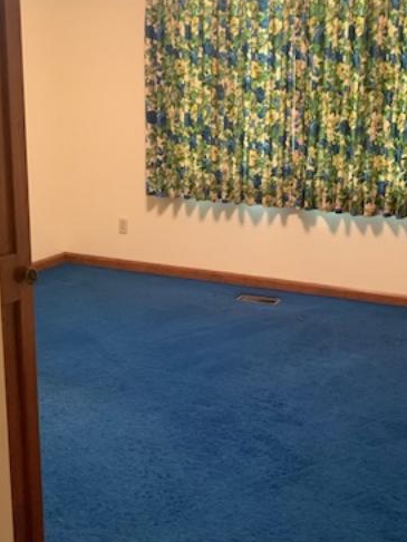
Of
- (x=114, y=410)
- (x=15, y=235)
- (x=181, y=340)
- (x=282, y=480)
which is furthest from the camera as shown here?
(x=181, y=340)

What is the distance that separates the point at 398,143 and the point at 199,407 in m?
2.20

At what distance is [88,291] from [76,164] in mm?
1134

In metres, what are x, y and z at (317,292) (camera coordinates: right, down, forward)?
(0.76, 0.15, 4.85)

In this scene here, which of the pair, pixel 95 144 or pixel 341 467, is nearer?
pixel 341 467

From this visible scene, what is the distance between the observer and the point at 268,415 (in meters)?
3.06

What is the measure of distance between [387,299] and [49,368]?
2.24 metres

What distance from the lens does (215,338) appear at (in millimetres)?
3998

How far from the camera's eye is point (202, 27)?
480cm

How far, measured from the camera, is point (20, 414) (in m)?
1.75

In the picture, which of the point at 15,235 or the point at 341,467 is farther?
the point at 341,467

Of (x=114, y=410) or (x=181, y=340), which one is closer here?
(x=114, y=410)

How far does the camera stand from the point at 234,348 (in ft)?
12.6

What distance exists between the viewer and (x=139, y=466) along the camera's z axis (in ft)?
8.70

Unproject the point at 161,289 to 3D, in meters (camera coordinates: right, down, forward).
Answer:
(-0.28, 0.13, 4.96)

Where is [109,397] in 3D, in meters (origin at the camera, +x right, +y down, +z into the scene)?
(-0.41, 0.56, 3.25)

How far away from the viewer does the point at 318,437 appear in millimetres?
2868

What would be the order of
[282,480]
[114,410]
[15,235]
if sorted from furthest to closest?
1. [114,410]
2. [282,480]
3. [15,235]

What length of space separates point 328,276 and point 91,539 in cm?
295

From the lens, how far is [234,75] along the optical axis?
477 cm

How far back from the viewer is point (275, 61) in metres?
4.63

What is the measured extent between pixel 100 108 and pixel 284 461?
339 centimetres

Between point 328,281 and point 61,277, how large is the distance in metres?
1.88
